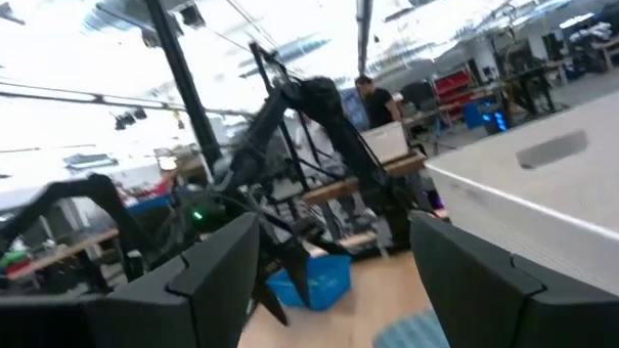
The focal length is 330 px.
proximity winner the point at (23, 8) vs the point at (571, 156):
the point at (571, 156)
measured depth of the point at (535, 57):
486cm
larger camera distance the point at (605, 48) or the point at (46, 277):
the point at (605, 48)
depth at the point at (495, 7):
490cm
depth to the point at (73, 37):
344cm
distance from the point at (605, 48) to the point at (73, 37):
674cm
